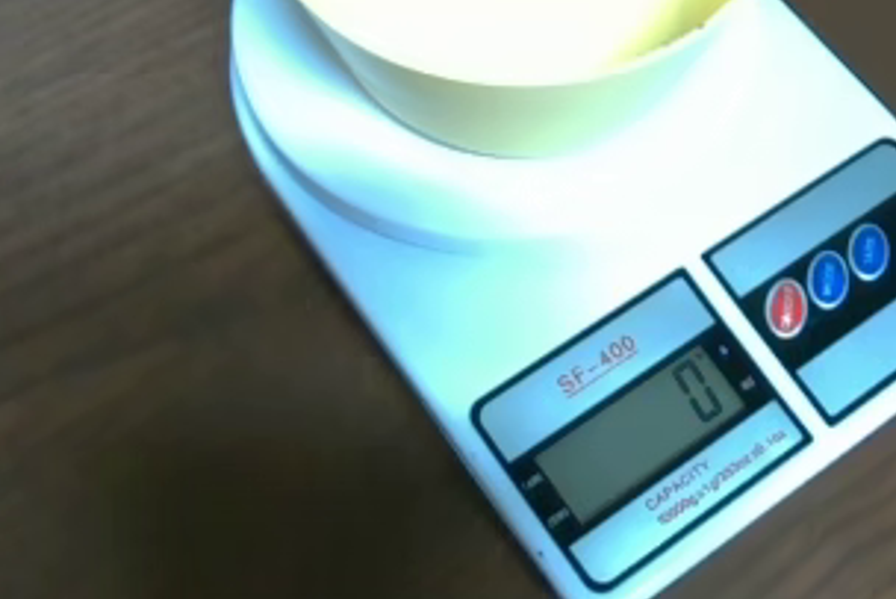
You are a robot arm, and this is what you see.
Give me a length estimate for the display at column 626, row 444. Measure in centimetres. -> About 5.1 cm
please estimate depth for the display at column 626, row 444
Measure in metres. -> About 0.234 m
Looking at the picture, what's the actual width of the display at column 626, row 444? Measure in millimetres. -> About 20 mm
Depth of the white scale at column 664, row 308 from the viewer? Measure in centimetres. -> About 24.4 cm
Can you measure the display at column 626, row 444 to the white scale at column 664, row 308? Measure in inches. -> About 1.5 in
